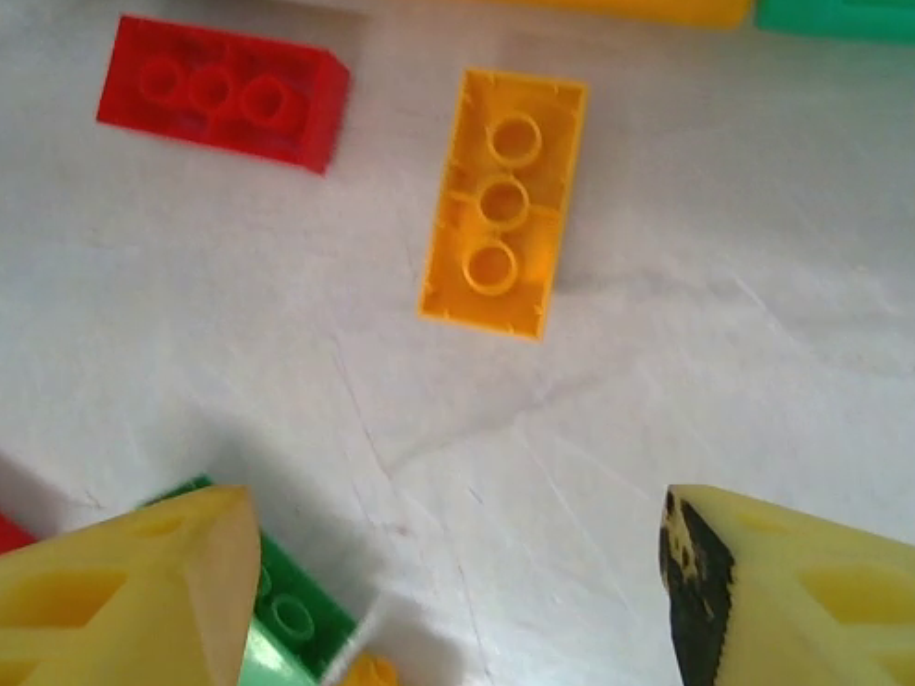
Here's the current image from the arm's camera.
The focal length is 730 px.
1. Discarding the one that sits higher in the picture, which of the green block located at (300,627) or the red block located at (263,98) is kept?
The green block.
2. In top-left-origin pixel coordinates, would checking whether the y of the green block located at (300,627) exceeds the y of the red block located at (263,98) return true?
Yes.
